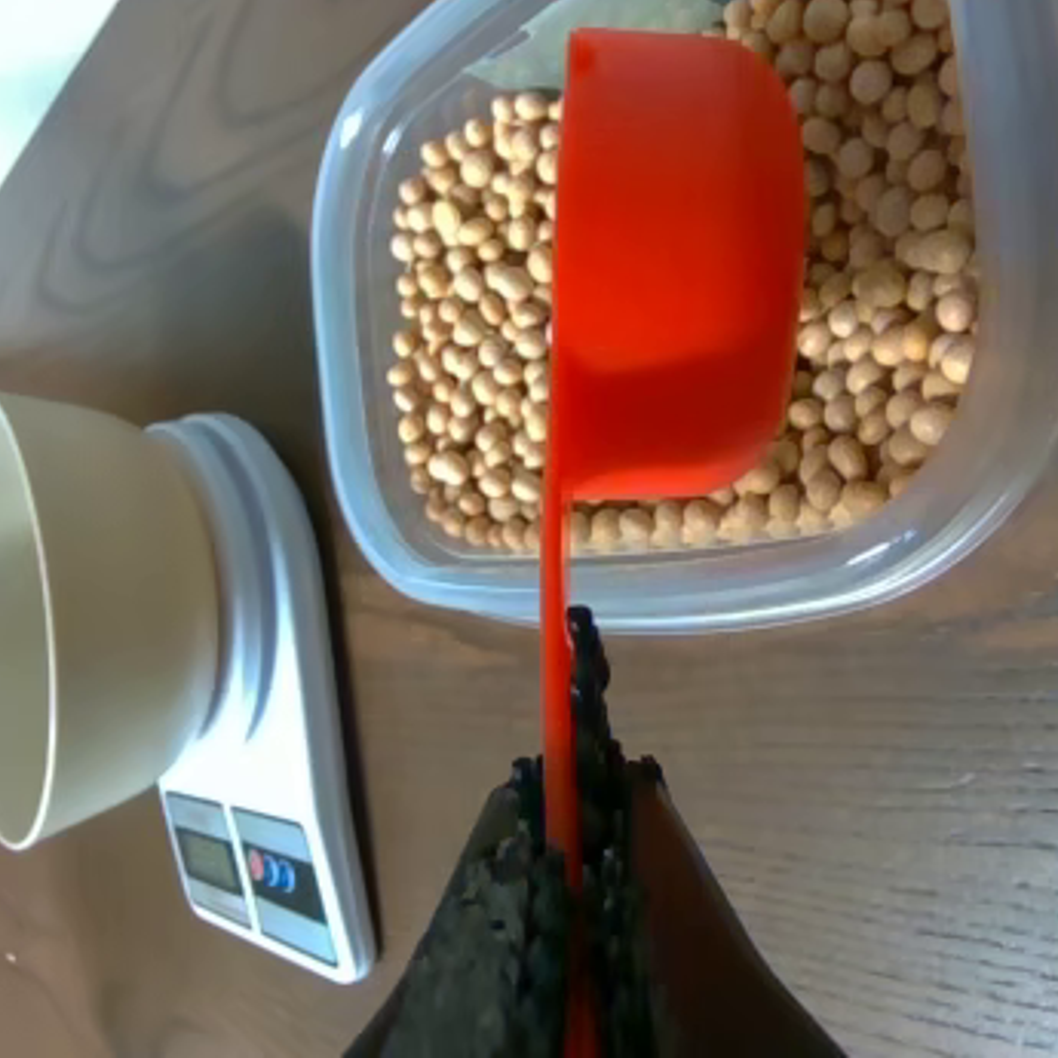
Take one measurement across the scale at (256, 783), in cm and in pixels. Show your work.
Actual size ~ 22.0 cm
Edges: (200, 414), (279, 954)
Size in pixels = sqrt((279 - 200)**2 + (954 - 414)**2) = 546 px
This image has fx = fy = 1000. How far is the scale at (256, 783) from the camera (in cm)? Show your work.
Distance = focal length * actual size / size in pixels = 1000 * 22.0 / 546 = 40.3 cm
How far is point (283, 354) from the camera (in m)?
0.396
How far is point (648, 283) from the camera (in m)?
0.110
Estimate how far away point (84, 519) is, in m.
0.317
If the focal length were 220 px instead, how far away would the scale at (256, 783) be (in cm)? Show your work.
Distance = focal length * actual size / size in pixels = 220 * 22.0 / 546 = 8.9 cm
